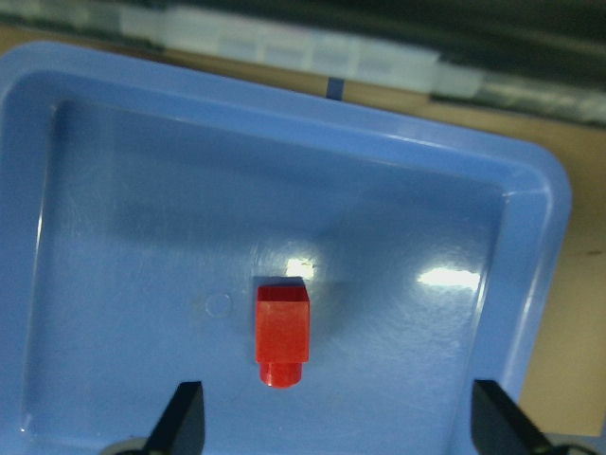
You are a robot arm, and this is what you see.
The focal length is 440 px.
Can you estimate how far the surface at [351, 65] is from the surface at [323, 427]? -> 26.0 cm
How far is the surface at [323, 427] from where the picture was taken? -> 29.7 cm
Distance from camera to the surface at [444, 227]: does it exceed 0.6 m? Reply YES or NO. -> NO
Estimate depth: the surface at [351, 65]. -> 10.4 cm
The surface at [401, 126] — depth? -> 24.0 cm
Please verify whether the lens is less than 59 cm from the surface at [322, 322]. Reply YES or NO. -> YES
